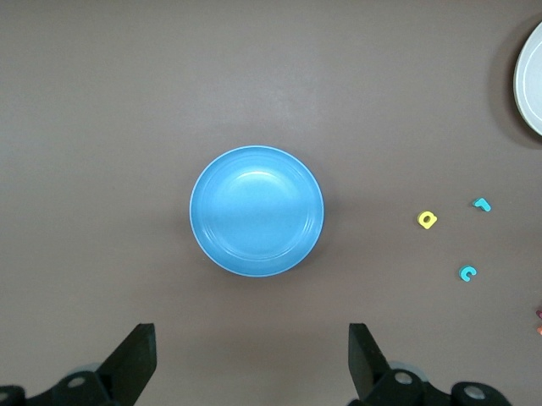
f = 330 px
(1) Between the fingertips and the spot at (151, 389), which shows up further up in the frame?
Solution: the fingertips
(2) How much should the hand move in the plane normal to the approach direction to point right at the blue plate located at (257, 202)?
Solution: left: 0.6 inches / up: 1.5 inches
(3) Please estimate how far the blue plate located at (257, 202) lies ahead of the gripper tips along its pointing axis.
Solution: roughly 13.4 inches
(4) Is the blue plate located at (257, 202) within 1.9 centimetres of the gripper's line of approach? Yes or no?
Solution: no
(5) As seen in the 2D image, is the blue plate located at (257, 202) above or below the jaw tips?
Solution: above
